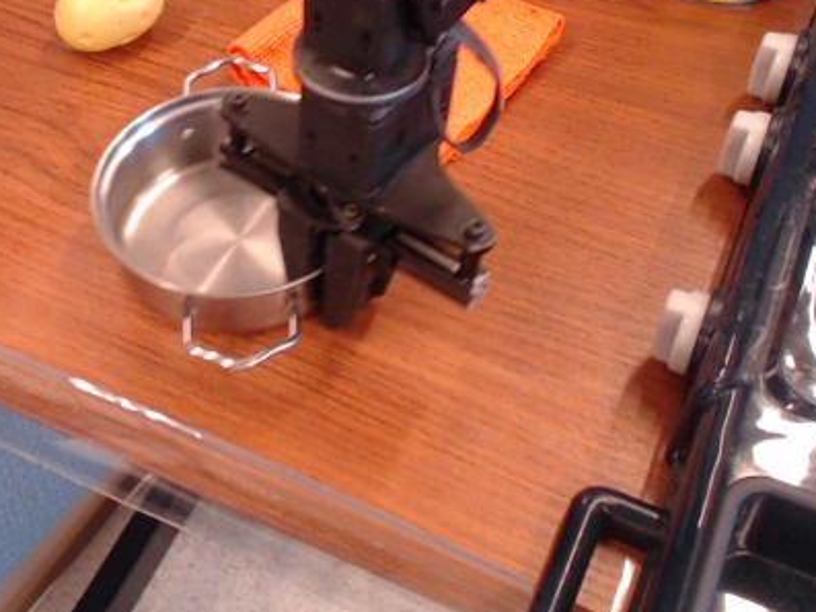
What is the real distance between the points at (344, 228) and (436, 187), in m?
0.03
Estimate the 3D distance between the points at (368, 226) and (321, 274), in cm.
3.6
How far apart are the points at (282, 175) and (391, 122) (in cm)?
6.4
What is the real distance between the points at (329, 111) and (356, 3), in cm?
4.1
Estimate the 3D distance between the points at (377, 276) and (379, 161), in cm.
4.2
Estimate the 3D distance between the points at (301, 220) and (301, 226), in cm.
0.2
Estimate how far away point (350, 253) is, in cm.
39.1
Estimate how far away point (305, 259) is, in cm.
40.7
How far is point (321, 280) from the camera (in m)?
0.42
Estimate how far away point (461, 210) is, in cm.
38.0
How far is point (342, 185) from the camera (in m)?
0.38
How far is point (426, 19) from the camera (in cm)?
33.8
